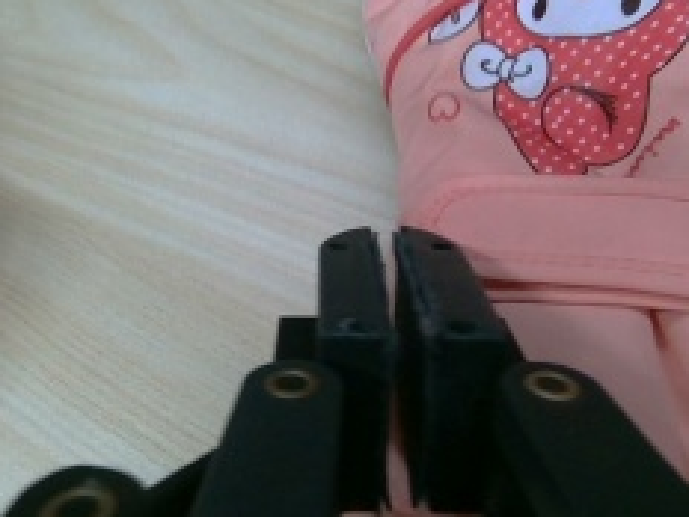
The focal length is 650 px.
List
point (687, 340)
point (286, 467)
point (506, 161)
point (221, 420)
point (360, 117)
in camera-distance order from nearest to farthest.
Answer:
point (286, 467) < point (687, 340) < point (506, 161) < point (221, 420) < point (360, 117)

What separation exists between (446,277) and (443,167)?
43 millimetres

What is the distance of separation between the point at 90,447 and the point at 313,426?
0.365 ft

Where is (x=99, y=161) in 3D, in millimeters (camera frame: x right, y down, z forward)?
(-71, -28, 183)

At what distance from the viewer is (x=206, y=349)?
16.0 cm

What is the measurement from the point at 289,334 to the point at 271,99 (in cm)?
11.0

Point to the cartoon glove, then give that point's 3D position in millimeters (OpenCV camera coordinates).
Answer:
[613, 66], at (48, -35, 116)

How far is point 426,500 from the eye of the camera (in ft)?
0.26

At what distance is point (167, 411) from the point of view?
0.15m

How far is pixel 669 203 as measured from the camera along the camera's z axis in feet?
0.32

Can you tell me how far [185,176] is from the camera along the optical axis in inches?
6.99

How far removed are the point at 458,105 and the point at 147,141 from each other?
9.6cm

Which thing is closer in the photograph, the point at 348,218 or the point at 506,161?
the point at 506,161

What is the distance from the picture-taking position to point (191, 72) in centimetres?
19.0

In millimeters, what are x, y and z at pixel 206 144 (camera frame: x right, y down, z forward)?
(-39, -33, 181)

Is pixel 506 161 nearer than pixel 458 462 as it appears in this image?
No

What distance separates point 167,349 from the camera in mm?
161

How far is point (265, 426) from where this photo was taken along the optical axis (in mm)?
64
